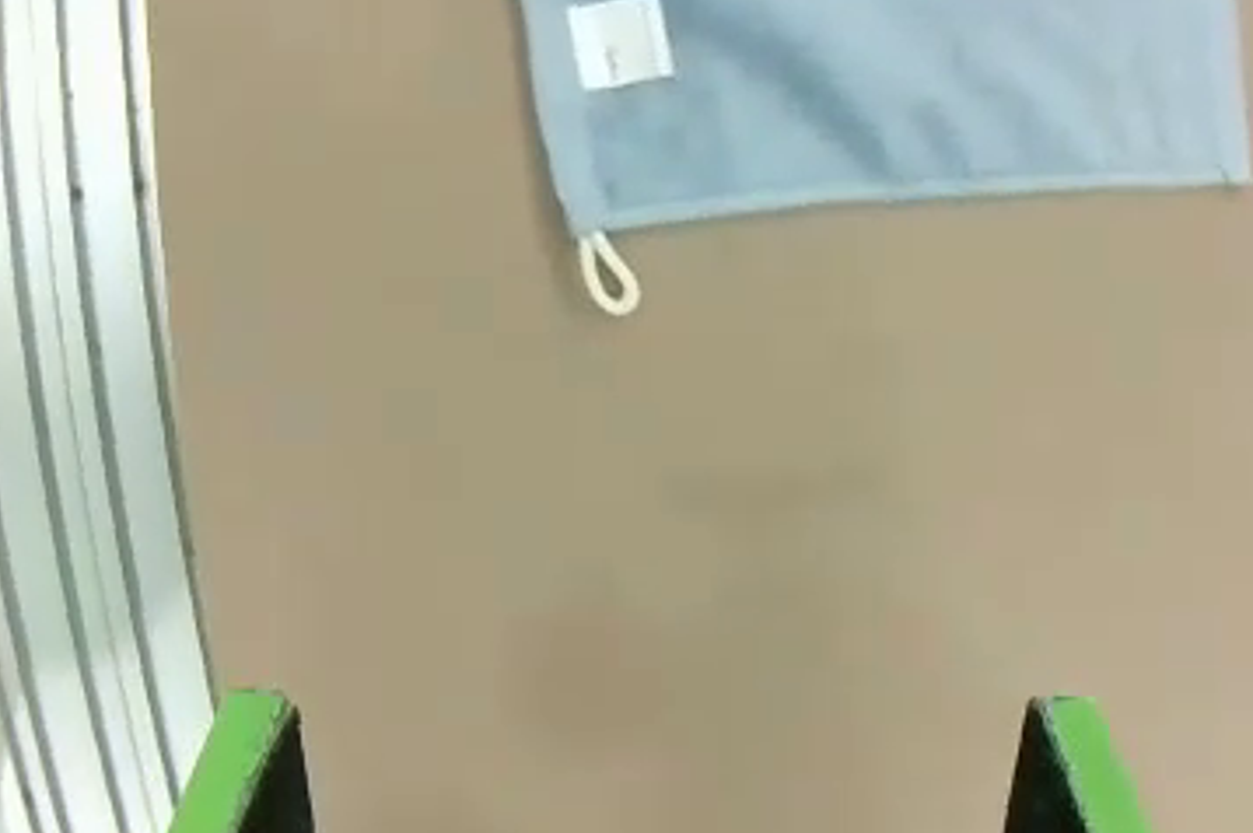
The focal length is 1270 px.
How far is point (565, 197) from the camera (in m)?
0.457
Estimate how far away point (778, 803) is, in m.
0.507
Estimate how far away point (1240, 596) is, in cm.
58.6
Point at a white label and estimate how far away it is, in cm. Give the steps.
Location: (617, 33)
Endpoints: (574, 51), (667, 32)
Apparent span = √((667 − 574)² + (51 − 32)²) = 95 px
Actual span ≈ 3.6 cm
Distance = focal length × actual span ÷ apparent span = 1270 × 3.6 ÷ 95 = 48.1 cm
